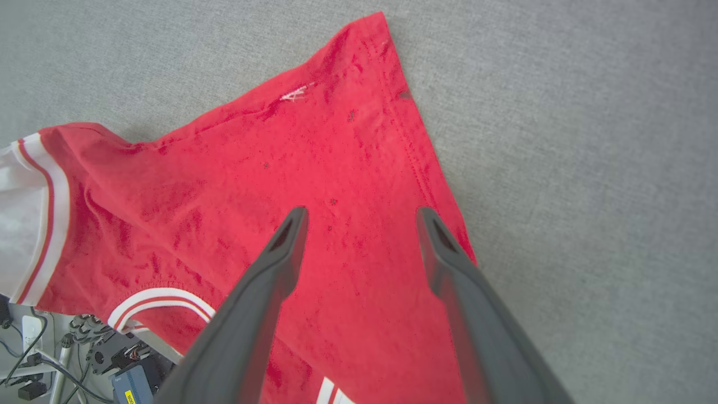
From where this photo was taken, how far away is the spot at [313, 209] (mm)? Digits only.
195
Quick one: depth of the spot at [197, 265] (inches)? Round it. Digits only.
8
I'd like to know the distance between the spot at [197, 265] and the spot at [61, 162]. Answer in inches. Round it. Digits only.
5
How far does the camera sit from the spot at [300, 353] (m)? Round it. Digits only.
0.19
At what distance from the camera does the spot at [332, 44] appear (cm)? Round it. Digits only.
19
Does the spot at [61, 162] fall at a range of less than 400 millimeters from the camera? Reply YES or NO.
YES.
